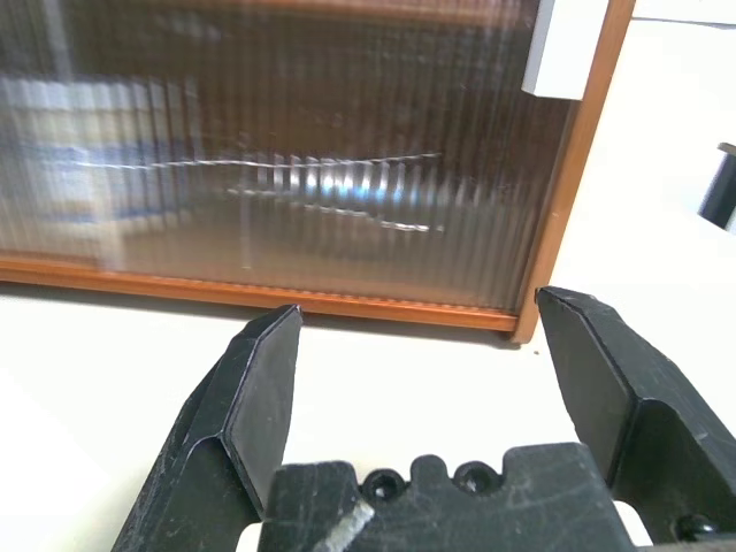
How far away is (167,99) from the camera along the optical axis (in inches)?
7.71

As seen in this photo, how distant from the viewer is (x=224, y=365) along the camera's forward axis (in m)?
0.078

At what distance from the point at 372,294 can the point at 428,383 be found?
5.4cm

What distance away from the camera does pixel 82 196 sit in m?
0.218

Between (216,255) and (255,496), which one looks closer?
(255,496)

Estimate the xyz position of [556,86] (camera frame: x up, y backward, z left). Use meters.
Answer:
(0.075, -0.178, -0.076)

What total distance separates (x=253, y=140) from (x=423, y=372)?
13.3 centimetres

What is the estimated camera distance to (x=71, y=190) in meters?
0.217

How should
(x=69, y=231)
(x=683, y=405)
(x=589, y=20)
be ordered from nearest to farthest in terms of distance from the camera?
(x=683, y=405) → (x=589, y=20) → (x=69, y=231)

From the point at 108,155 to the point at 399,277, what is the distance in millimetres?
150

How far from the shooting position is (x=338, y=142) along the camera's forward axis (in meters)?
0.203

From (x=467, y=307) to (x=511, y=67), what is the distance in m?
0.115

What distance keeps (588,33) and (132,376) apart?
9.25 inches

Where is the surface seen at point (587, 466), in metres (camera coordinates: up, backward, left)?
(-0.025, -0.059, -0.029)

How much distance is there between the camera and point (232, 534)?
6.9cm

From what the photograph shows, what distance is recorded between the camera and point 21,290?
0.248 metres

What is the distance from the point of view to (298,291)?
237 mm

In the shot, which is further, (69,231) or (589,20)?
(69,231)

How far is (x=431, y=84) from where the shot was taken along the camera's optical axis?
189mm

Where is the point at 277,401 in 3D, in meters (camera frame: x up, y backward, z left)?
(-0.024, -0.087, 0.017)

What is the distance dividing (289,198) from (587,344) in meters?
0.162

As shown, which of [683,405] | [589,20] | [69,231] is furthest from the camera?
[69,231]

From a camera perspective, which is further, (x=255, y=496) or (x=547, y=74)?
(x=547, y=74)
